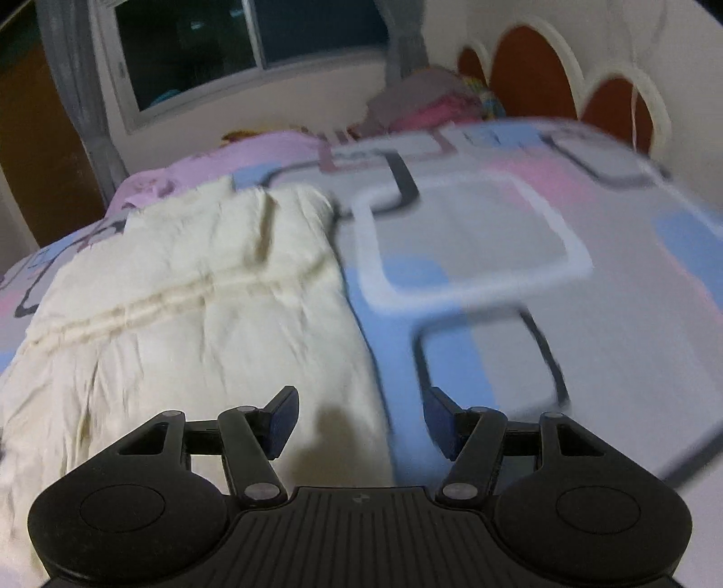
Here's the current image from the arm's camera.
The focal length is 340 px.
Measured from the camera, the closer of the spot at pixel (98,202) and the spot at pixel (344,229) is the spot at pixel (344,229).
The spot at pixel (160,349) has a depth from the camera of 9.5 in.
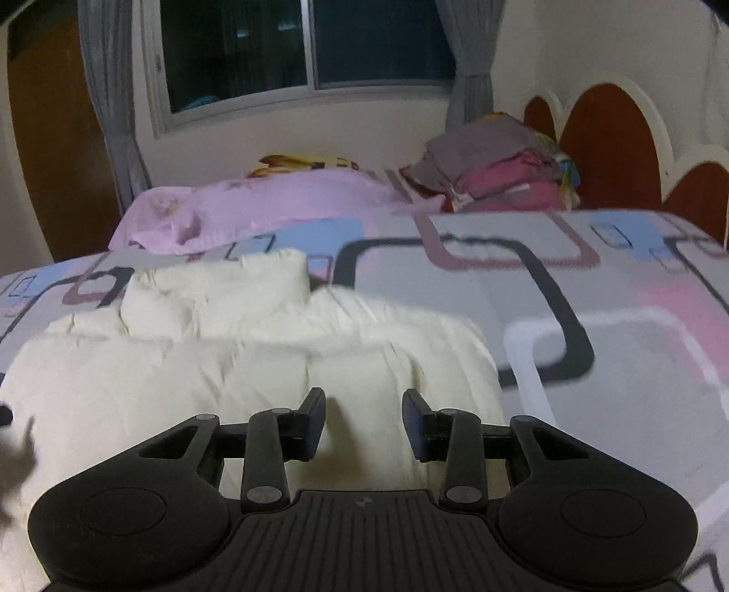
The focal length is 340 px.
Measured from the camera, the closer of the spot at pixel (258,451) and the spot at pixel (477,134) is the spot at pixel (258,451).
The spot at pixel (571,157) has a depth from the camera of 45.9 in.
